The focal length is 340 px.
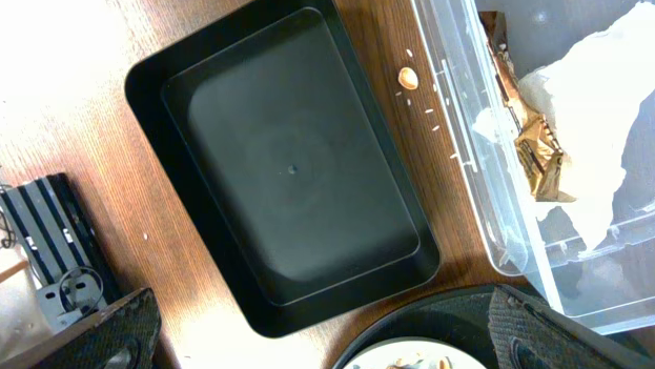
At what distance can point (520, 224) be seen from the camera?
24.1 cm

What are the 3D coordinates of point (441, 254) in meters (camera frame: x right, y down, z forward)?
(0.098, 0.061, 0.295)

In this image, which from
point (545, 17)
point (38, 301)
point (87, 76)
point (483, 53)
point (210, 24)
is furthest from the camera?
point (38, 301)

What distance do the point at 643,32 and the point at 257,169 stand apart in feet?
1.119

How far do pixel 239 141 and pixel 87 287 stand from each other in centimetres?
21.1

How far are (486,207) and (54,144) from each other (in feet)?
1.396

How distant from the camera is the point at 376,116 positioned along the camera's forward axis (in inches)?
12.00

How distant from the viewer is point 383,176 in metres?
0.322

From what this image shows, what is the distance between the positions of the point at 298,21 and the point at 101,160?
0.234m

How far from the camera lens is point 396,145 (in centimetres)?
31.7

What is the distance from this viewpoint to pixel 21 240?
1.089 ft

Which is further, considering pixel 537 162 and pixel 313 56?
pixel 313 56

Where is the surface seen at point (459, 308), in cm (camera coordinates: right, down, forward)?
(13.3, 12.5, 34.2)

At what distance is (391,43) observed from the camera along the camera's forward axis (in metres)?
0.300

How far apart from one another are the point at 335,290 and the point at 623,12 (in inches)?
13.77

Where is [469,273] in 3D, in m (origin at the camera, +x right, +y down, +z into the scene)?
(0.141, 0.089, 0.337)

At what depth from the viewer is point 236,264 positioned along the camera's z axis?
13.21 inches

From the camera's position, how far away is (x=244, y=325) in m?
0.363

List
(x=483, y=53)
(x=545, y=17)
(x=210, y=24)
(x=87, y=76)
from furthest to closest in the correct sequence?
(x=87, y=76), (x=545, y=17), (x=210, y=24), (x=483, y=53)

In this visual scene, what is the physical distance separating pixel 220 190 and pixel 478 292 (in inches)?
10.67

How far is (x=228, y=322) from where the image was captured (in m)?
0.363

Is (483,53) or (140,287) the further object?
(140,287)

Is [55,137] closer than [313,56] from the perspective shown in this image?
No
